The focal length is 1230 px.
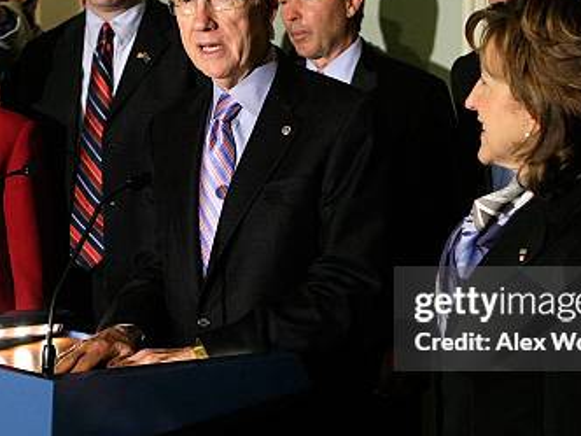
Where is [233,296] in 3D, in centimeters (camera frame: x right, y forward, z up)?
(-9, 205, -13)

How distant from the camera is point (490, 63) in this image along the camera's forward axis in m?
1.66

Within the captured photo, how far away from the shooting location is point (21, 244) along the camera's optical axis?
2.73 metres

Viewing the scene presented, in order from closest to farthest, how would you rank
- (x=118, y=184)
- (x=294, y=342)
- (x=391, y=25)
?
(x=294, y=342)
(x=118, y=184)
(x=391, y=25)

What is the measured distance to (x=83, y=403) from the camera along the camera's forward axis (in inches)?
61.7

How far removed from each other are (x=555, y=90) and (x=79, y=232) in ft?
5.32

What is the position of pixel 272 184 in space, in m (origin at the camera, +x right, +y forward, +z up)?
(-0.03, 2.04, 0.06)

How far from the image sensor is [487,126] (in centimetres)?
170

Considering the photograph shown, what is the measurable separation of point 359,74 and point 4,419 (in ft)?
6.73

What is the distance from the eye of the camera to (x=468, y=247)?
5.86 ft

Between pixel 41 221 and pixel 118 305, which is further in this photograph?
pixel 41 221

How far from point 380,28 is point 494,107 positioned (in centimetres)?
286

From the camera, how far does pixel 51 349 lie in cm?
164

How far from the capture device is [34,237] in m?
2.74

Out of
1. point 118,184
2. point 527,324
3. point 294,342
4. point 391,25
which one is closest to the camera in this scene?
point 527,324

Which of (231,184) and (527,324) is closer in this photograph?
(527,324)

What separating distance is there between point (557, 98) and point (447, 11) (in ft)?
8.96

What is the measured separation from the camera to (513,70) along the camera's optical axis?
1.63m

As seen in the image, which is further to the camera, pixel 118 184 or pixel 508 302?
pixel 118 184

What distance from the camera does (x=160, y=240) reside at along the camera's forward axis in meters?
2.21

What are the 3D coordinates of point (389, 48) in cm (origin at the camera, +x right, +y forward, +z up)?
(36, 447, 62)

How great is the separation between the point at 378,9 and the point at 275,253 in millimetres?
2587

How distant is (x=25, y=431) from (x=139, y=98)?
4.83 ft
